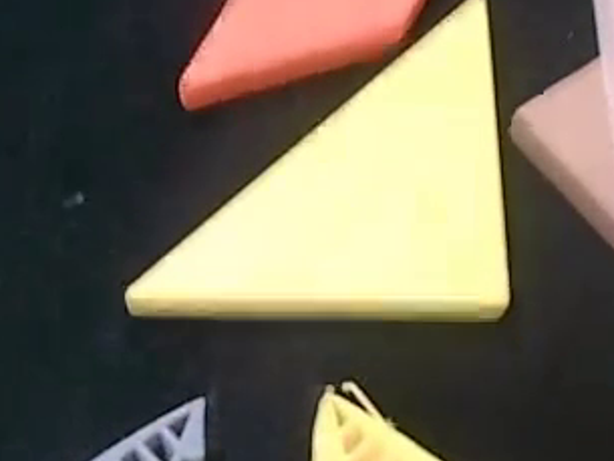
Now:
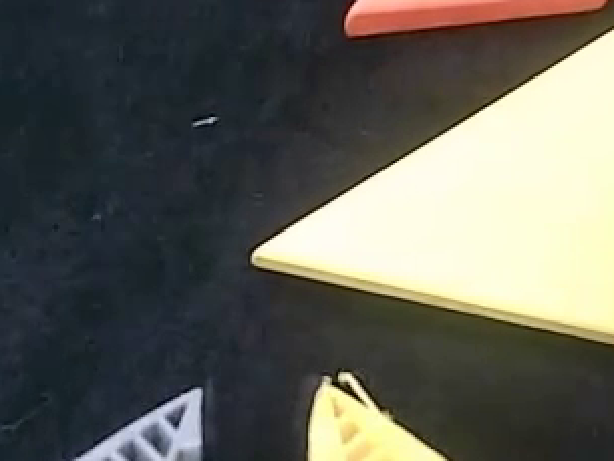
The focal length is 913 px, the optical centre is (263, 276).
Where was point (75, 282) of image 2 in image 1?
out of view
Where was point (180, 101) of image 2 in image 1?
[45, 180]
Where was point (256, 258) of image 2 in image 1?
[130, 299]
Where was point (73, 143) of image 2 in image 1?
out of view
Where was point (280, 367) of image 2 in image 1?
[168, 390]
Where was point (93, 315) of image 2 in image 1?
out of view
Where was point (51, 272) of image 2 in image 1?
out of view
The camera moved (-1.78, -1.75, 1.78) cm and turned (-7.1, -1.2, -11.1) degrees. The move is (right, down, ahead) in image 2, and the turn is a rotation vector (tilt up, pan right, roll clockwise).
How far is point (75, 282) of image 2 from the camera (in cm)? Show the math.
In image 1: out of view, so can't triangulate
Depth by eye ≈ 14.6 cm
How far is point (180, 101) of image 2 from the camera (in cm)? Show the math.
In image 1: (45, 180)
Lens distortion: small
With the camera's turn undone = (45, 180) rotated by (7.1, 1.2, 11.1) degrees = (94, 25)
Parallax in x = 94 - 180 = -86 px
Pixels from centre = 94 - 263 = -169 px
Depth = (focal length × move right - pixels from centre × move ahead) / parallax = (913 × (-1.78) - (-169) × 1.78) / (-86) = (-1625.14 - (-300.82)) / (-86) = -1324.32 / (-86) = 15.4 cm
